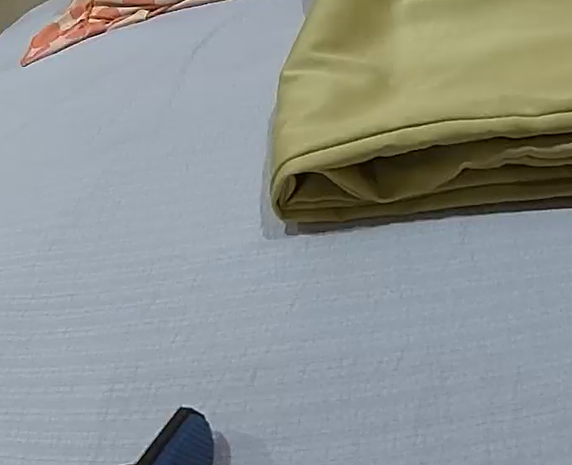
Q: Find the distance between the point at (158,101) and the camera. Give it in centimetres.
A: Around 25.4 cm
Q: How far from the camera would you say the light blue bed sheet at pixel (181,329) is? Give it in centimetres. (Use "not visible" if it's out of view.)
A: Around 14.8 cm
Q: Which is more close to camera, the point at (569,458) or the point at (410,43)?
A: The point at (569,458)
